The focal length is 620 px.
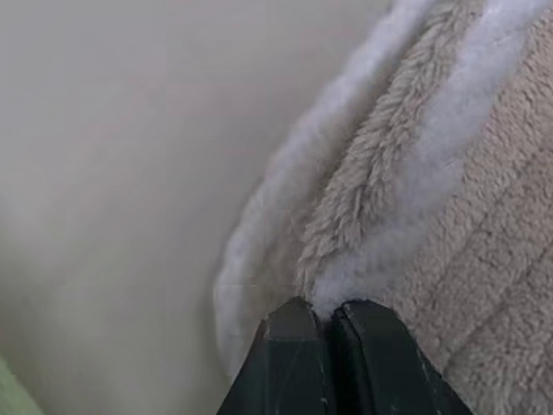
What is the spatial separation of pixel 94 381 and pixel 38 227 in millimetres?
52

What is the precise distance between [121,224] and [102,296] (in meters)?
0.019

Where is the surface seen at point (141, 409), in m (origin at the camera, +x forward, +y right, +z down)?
(0.126, -0.028, 0.043)

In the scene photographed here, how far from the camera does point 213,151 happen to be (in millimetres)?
149

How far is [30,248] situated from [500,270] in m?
0.123

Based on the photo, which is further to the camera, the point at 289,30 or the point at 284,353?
the point at 289,30

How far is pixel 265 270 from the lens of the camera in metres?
0.112

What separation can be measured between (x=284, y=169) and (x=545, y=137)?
0.152ft

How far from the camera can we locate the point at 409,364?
0.072m

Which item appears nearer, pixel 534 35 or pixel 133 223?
pixel 534 35

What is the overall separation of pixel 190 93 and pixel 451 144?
3.14 inches

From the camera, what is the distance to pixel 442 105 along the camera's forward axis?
105 millimetres

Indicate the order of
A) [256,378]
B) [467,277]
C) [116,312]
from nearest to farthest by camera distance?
[256,378] → [467,277] → [116,312]

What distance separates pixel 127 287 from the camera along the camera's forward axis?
0.144 meters

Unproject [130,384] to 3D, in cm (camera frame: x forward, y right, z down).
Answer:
(13.1, -3.2, 3.9)

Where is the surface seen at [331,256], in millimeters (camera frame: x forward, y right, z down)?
(97, 8, 8)

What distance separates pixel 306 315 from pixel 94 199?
0.096 meters

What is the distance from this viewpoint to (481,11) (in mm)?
110

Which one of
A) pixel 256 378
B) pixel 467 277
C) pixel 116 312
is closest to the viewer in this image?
pixel 256 378

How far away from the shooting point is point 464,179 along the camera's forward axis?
0.103 metres

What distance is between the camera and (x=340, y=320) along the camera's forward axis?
83 mm

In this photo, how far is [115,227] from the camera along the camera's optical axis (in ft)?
0.507
